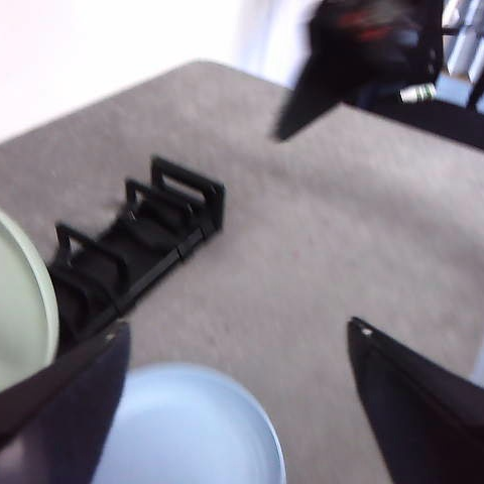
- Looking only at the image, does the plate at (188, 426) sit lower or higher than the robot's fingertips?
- Lower.
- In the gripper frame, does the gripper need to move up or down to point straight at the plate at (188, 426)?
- Down.
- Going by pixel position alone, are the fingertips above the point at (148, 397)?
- Yes.
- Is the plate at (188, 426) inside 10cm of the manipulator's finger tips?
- No.
